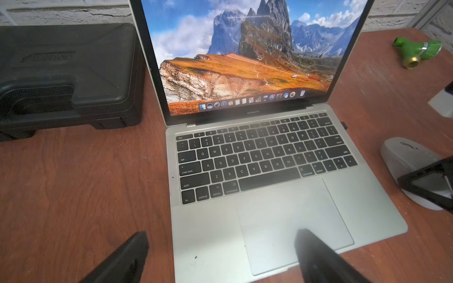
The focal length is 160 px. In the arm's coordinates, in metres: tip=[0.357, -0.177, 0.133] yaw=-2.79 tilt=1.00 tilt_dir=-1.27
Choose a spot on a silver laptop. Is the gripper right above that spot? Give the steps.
Silver laptop: at (269, 172)
Spot straight below the gripper: (217, 240)
Error right in the picture ≈ 0.079 m
Error up in the picture ≈ 0.086 m
Picture right, in the arm's axes = (cos(yaw), sin(yaw)) = (cos(-2.79), sin(-2.79)) = (-0.939, -0.344)
Picture up, in the arm's axes = (-sin(yaw), cos(yaw)) = (0.344, -0.939)
Move = error right × picture right + error up × picture up = 0.079 × (-0.939, -0.344) + 0.086 × (0.344, -0.939) = (-0.045, -0.108) m
New position = tip + move = (0.357, -0.177) + (-0.045, -0.108) = (0.312, -0.285) m
Length of the move = √((-0.045)² + (-0.108)²) = 0.117 m
Lined up (within 0.02 m)? 0.117 ≥ 0.02, so no
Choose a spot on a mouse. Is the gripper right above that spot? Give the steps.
Mouse: at (406, 156)
Spot straight below the gripper: (217, 240)
Error right in the picture ≈ 0.290 m
Error up in the picture ≈ 0.105 m
Picture right, in the arm's axes = (cos(yaw), sin(yaw)) = (cos(-2.79), sin(-2.79)) = (-0.939, -0.344)
Picture up, in the arm's axes = (-sin(yaw), cos(yaw)) = (0.344, -0.939)
Move = error right × picture right + error up × picture up = 0.290 × (-0.939, -0.344) + 0.105 × (0.344, -0.939) = (-0.236, -0.198) m
New position = tip + move = (0.357, -0.177) + (-0.236, -0.198) = (0.121, -0.375) m
Length of the move = √((-0.236)² + (-0.198)²) = 0.308 m
Lined up (within 0.02 m)? 0.308 ≥ 0.02, so no
